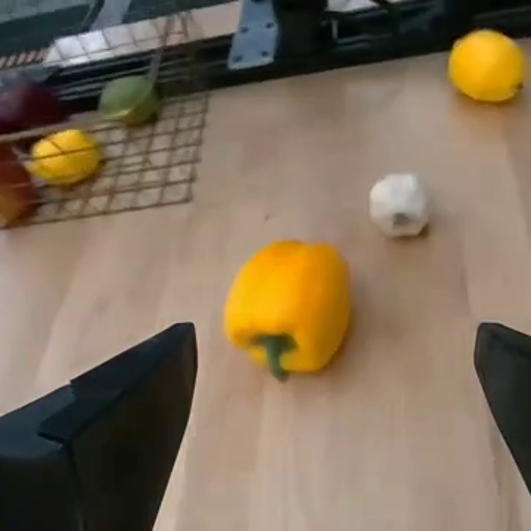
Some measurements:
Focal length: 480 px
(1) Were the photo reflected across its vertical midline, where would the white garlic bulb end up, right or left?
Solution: left
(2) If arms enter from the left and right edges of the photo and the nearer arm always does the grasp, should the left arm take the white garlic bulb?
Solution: no
